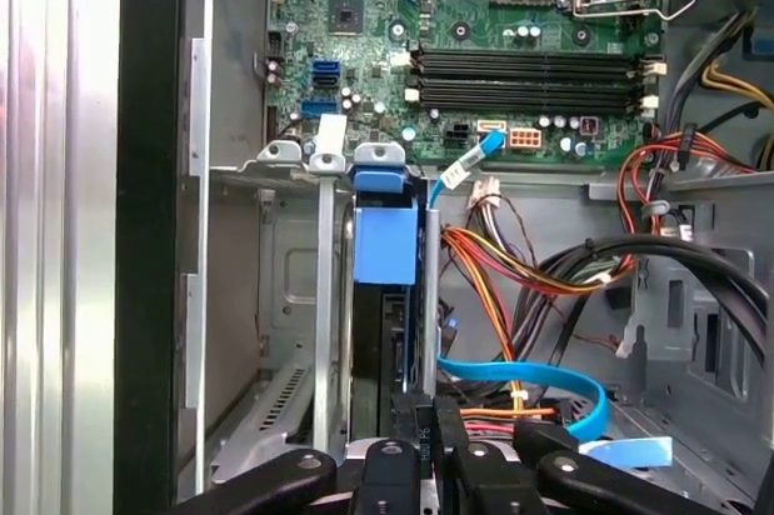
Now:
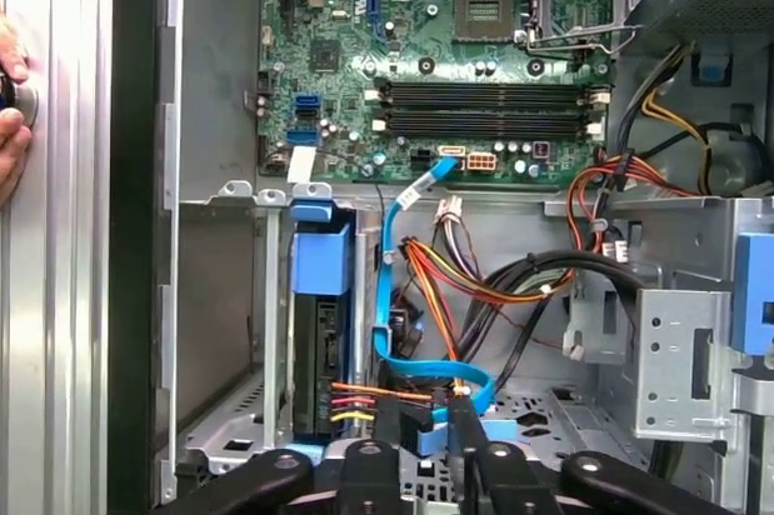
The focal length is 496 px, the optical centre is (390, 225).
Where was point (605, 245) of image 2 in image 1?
[665, 230]
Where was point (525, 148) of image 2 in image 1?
[573, 123]
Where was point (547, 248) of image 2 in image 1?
[593, 234]
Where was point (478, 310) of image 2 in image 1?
[529, 303]
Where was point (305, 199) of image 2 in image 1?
[370, 165]
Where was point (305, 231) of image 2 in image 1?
[368, 205]
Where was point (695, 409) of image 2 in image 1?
out of view
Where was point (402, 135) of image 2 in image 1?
[435, 108]
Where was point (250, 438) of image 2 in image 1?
hidden
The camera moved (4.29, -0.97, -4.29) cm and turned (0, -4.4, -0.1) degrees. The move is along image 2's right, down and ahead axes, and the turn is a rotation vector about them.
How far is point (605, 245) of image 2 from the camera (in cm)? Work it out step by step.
In image 1: (665, 230)
Lens distortion: small
Corrected for the turn = (665, 230) rotated by (0, 4.4, 0.1) degrees = (717, 231)
Parallax in x = 717 - 605 = 112 px
Pixels from centre = 717 - 390 = 327 px
Depth = (focal length * move right - pixels from centre * move ahead) / parallax = (496 * 4.29 - 327 * (-4.29)) / 112 = (2127.84 - (-1402.83)) / 112 = 3530.67 / 112 = 31.5 cm
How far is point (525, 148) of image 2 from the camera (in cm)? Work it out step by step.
In image 1: (573, 123)
Lens distortion: small
Corrected for the turn = (573, 123) rotated by (0, 4.4, 0.1) degrees = (618, 120)
Parallax in x = 618 - 525 = 93 px
Pixels from centre = 618 - 390 = 228 px
Depth = (focal length * move right - pixels from centre * move ahead) / parallax = (496 * 4.29 - 228 * (-4.29)) / 93 = (2127.84 - (-978.12)) / 93 = 3105.96 / 93 = 33.4 cm
